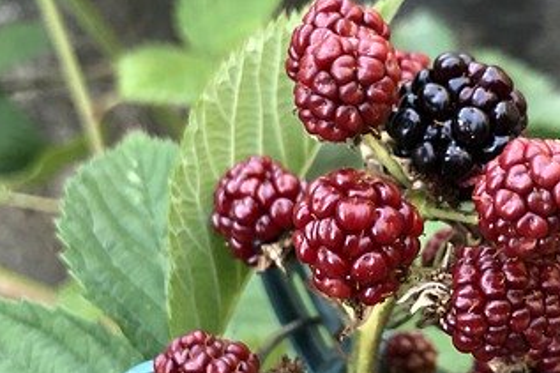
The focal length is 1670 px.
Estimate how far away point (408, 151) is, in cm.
22.5
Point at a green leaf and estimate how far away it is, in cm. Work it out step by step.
Position in the image: (218, 147)
Edge pixels: (179, 331), (281, 16)
Size in the image = √((281 − 179)² + (331 − 16)²) = 331 px
Real size ≈ 5.1 cm
Depth = focal length × real size ÷ size in the image = 1670 × 5.1 ÷ 331 = 25.7 cm
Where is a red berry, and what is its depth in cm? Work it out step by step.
Position in the image: (355, 235)
Edge pixels: (327, 174), (385, 297)
Size in the image = √((385 − 327)² + (297 − 174)²) = 136 px
Real size ≈ 1.8 cm
Depth = focal length × real size ÷ size in the image = 1670 × 1.8 ÷ 136 = 22.1 cm
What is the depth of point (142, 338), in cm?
27.2
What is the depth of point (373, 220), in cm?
21.6
